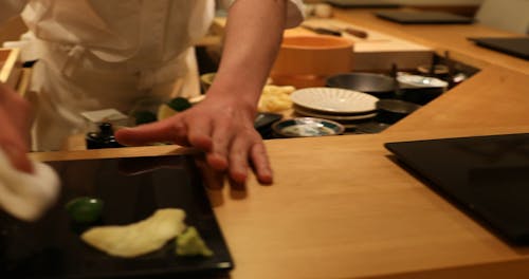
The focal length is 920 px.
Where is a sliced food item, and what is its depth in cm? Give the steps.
Pixel: (138, 234)
Edge pixels: (88, 243), (184, 223)
Span in the image = √((184 − 88)² + (243 − 223)²) = 98 px
True span ≈ 11.3 cm
Depth = focal length × true span ÷ span in the image = 920 × 11.3 ÷ 98 = 106.1 cm
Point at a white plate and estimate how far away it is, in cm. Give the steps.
Pixel: (334, 99)
Edge pixels: (290, 96), (375, 103)
Span in the image = √((375 − 290)² + (103 − 96)²) = 85 px
True span ≈ 14.7 cm
Depth = focal length × true span ÷ span in the image = 920 × 14.7 ÷ 85 = 159.1 cm
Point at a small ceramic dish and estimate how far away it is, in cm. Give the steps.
Pixel: (307, 127)
Edge pixels: (272, 128), (344, 127)
Span in the image = √((344 − 272)² + (128 − 127)²) = 72 px
True span ≈ 11.5 cm
Depth = focal length × true span ÷ span in the image = 920 × 11.5 ÷ 72 = 146.9 cm
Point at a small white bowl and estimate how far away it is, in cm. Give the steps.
Pixel: (421, 81)
Edge pixels: (397, 78), (448, 85)
Span in the image = √((448 − 397)² + (85 − 78)²) = 51 px
True span ≈ 9.6 cm
Depth = focal length × true span ÷ span in the image = 920 × 9.6 ÷ 51 = 173.2 cm
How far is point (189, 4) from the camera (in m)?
1.731
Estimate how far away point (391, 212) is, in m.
1.130
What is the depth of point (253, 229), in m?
1.097
